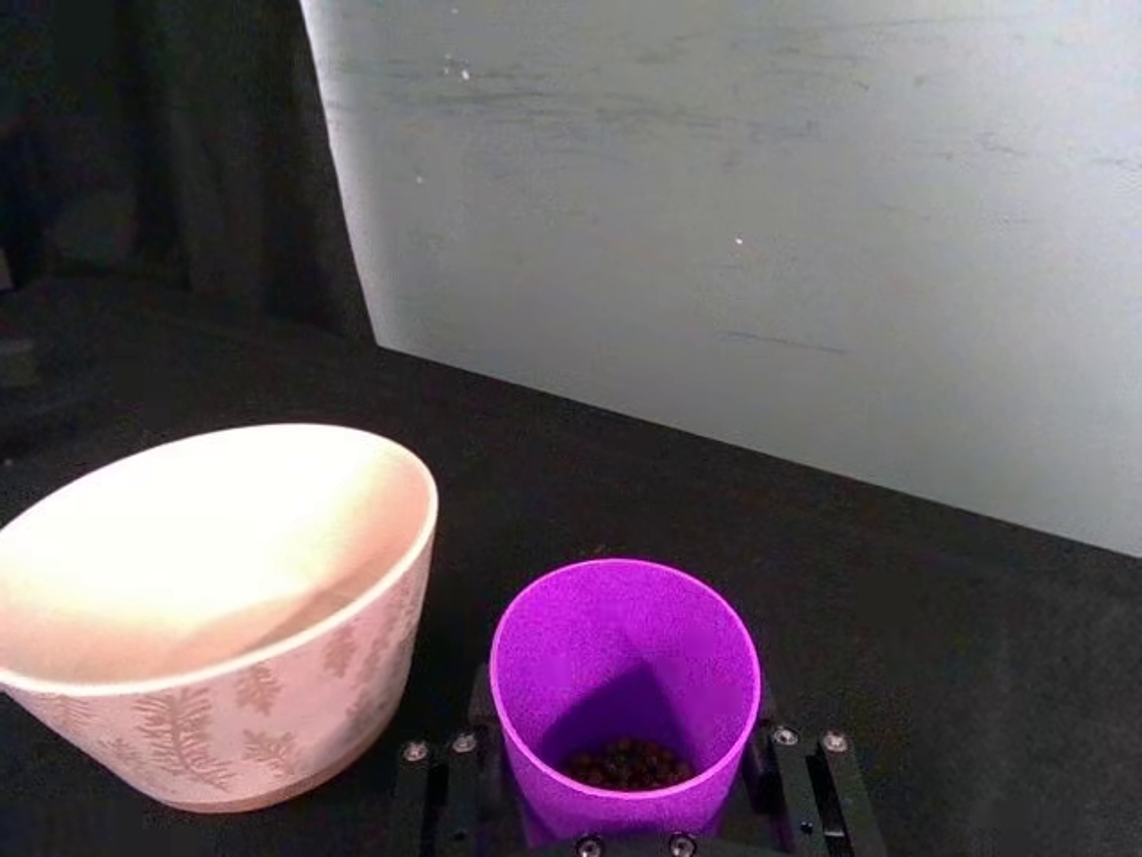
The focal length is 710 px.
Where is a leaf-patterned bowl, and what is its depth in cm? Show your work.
Position in the image: (215, 590)
Edge pixels: (219, 432), (219, 811)
Size in the image = 811 - 432 = 379 px
True size ≈ 13.0 cm
Distance = focal length * true size / size in the image = 710 * 13.0 / 379 = 24.4 cm
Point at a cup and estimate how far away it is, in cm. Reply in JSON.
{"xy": [627, 688], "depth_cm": 16.7}
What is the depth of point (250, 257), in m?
0.83
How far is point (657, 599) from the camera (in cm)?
15.8
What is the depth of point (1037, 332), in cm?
55.4
